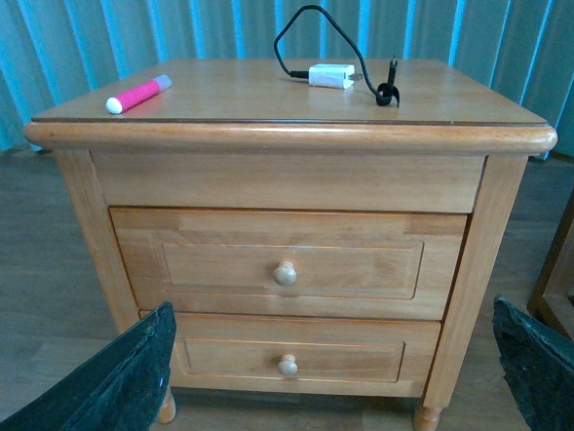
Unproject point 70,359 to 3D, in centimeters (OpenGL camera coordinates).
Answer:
(-40.9, -27.2, -73.0)

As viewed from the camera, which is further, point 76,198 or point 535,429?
point 76,198

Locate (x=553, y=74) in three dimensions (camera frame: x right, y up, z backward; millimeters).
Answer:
(908, 481, -1302)

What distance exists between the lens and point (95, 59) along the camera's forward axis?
4.561ft

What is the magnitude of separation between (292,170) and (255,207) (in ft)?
0.19

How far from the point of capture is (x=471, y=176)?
0.35 meters

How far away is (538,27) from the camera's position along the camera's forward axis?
1237mm

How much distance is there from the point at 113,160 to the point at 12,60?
1431mm

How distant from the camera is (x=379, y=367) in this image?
0.50 meters

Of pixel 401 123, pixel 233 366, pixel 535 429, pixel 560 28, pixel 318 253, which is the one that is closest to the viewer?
pixel 535 429

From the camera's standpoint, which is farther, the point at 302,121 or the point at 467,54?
the point at 467,54

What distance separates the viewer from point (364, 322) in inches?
18.12

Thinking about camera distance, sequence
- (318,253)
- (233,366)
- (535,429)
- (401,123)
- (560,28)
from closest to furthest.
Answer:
(535,429), (401,123), (318,253), (233,366), (560,28)

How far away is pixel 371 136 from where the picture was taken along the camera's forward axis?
1.094 ft

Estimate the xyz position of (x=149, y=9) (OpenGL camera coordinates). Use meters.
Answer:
(-0.450, 0.676, -1.288)

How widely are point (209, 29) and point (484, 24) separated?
0.91 metres

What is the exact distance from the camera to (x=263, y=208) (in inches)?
15.68

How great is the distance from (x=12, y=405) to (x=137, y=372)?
77.6 centimetres

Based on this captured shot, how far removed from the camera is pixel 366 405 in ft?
2.07

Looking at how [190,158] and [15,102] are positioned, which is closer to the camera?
[190,158]

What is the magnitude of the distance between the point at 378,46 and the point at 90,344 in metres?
1.22

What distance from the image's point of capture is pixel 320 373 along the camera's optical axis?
515mm

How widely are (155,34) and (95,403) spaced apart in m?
1.48
